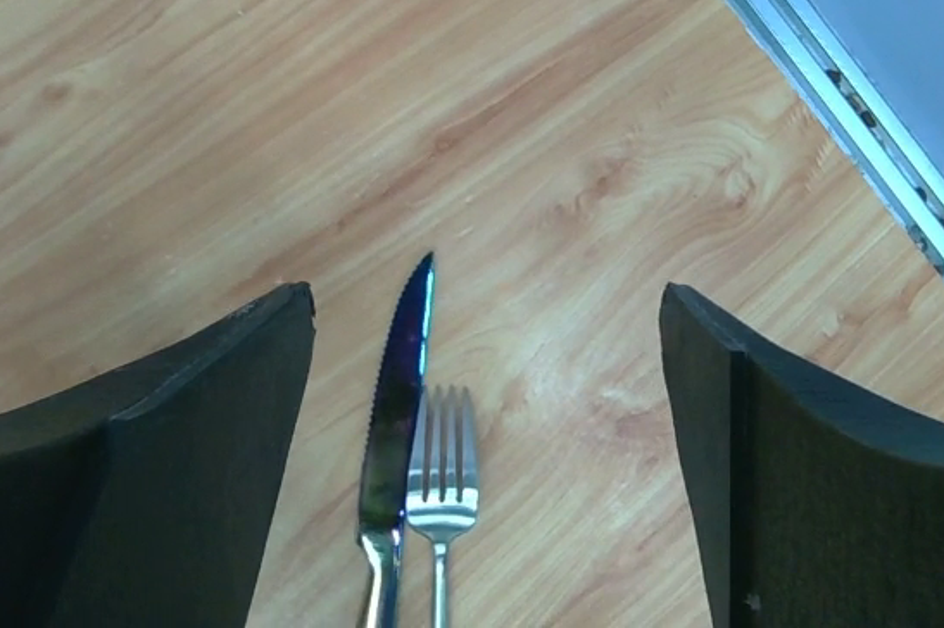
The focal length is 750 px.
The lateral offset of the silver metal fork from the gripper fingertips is 2.1 centimeters left.
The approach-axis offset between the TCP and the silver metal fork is 1.6 centimeters.
